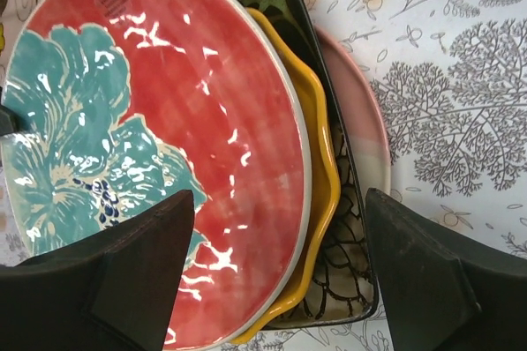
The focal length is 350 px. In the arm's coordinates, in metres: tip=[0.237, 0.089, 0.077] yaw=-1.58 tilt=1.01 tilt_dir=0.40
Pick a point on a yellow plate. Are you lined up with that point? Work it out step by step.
Yellow plate: at (319, 168)
Spot straight below the gripper: (287, 195)
Error right in the image ≈ 0.010 m
Error up in the image ≈ 0.012 m
Image right, in the arm's axes = (cos(yaw), sin(yaw)) = (cos(-1.58), sin(-1.58)) = (-0.009, -1.000)
Image up, in the arm's axes = (-sin(yaw), cos(yaw)) = (1.000, -0.009)
Move = error right * image right + error up * image up = 0.010 * (-0.009, -1.000) + 0.012 * (1.000, -0.009) = (0.012, -0.010) m
Goal = tip + move = (0.237, 0.089) + (0.012, -0.010) = (0.249, 0.079) m
Distance to move = sqrt(0.012^2 + (-0.010)^2) = 0.016 m
Lined up (within 0.02 m)? 0.016 < 0.02, so yes
